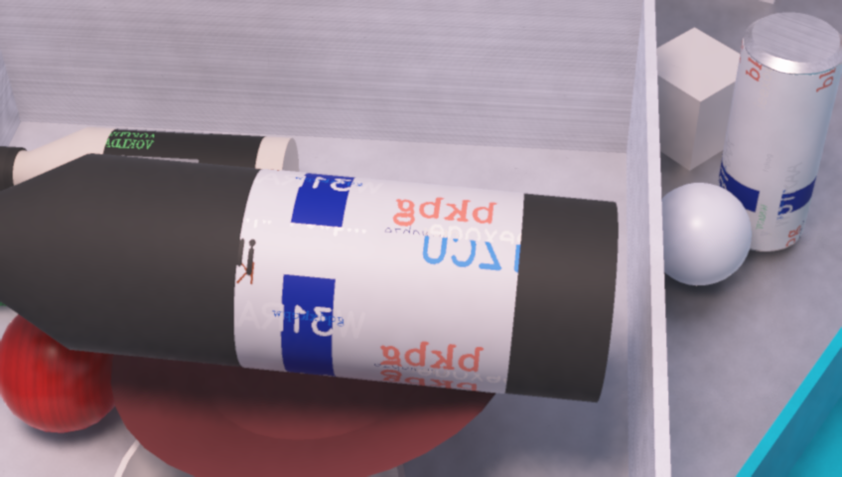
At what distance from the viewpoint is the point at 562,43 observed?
0.80 metres

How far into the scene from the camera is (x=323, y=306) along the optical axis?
562 millimetres

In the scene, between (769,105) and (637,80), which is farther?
(637,80)

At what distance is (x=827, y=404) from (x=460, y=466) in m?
0.19

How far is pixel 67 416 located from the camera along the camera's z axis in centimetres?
66.4

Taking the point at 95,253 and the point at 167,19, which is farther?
the point at 167,19

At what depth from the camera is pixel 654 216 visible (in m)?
0.64

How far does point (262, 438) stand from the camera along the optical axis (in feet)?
2.05

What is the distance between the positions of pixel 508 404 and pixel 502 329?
156 millimetres

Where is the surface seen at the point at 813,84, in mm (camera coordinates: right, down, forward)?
(202, -79, 702)

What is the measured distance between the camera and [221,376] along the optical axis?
2.175 ft

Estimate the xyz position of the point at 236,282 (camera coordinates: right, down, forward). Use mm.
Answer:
(-76, 18, 563)

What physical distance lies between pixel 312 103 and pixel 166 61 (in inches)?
3.65

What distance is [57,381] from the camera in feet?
2.15

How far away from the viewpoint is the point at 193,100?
2.812 ft

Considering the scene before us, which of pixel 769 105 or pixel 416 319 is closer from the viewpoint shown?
pixel 416 319

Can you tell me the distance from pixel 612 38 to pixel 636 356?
21.6 cm
